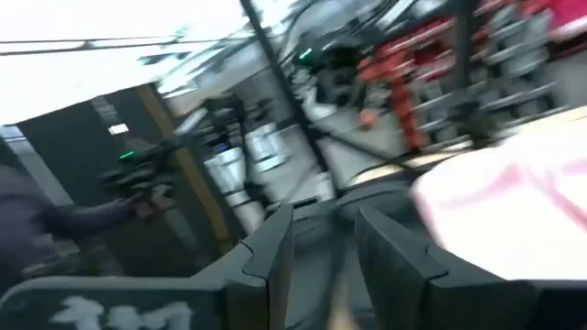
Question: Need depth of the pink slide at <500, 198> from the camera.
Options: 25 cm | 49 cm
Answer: 25 cm

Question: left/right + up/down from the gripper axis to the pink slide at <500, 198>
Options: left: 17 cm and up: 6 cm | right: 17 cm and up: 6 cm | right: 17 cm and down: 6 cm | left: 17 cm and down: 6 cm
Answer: right: 17 cm and down: 6 cm

